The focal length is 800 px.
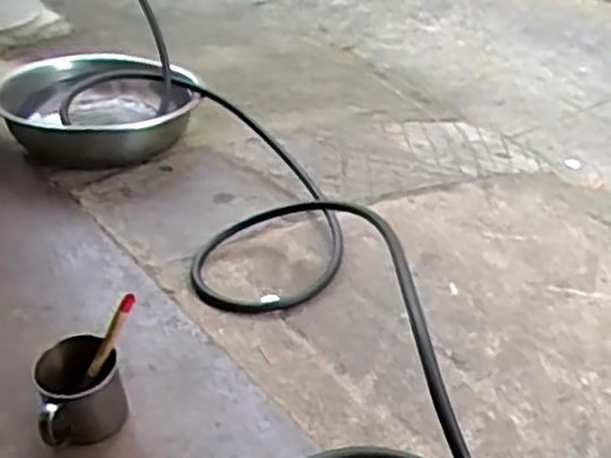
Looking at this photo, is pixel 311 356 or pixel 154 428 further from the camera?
pixel 311 356

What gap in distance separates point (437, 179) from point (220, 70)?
0.638 m

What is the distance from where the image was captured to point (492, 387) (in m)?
0.966

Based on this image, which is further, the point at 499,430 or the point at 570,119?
the point at 570,119

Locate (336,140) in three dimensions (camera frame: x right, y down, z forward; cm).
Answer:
(5.9, -16.7, 151.1)

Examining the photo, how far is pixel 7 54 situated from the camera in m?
2.040

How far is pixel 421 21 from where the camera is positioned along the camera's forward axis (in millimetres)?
2392

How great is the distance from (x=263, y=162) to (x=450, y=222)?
0.359 meters

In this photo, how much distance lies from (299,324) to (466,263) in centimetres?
32.2

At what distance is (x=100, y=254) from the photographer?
1.131 metres

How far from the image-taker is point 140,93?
146.0 cm

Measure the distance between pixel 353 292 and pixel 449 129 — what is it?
0.792 meters

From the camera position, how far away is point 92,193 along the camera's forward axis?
129.2 cm

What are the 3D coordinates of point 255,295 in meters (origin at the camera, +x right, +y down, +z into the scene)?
(-0.068, 0.091, 1.085)

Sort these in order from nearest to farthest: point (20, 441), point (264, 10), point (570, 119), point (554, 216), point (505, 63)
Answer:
point (20, 441)
point (554, 216)
point (570, 119)
point (505, 63)
point (264, 10)

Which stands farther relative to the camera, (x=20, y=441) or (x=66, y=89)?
(x=66, y=89)

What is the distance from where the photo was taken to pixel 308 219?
126.1 cm

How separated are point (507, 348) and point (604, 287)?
0.842 feet

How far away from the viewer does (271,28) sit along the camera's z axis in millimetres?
2160

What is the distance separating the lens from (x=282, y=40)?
204.2cm

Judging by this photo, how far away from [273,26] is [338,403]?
1.459m

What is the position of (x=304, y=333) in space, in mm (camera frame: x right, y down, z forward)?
(-1, 135, 1021)

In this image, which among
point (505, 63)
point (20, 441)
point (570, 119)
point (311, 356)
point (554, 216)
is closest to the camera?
point (20, 441)
